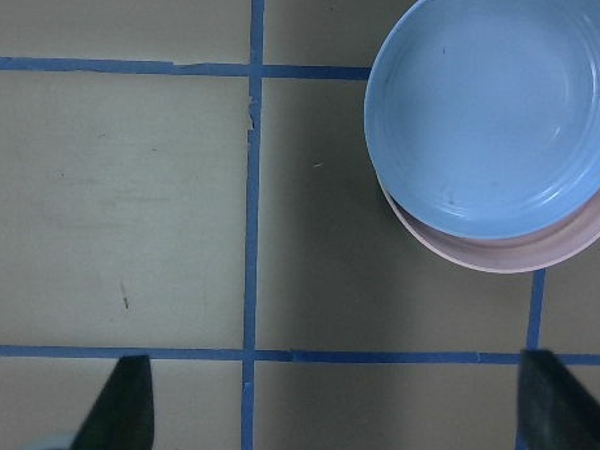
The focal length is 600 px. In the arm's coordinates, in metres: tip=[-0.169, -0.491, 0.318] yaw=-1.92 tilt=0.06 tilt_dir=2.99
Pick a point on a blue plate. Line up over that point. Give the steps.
Blue plate: at (504, 86)
Going straight down, the gripper lands at: (295, 153)
Offset right in the image: about 0.166 m
Offset up in the image: about 0.053 m
Image right, in the arm's axes = (cos(yaw), sin(yaw)) = (cos(-1.92), sin(-1.92)) = (-0.342, -0.940)
Image up, in the arm's axes = (-sin(yaw), cos(yaw)) = (0.940, -0.342)
Move = offset right * image right + offset up * image up = 0.166 * (-0.342, -0.940) + 0.053 * (0.940, -0.342) = (-0.007, -0.174) m
New position = tip + move = (-0.169, -0.491) + (-0.007, -0.174) = (-0.176, -0.665) m
Length of the move = sqrt((-0.007)^2 + (-0.174)^2) = 0.174 m
Lined up already (within 0.02 m)? 0.174 >= 0.02, so no
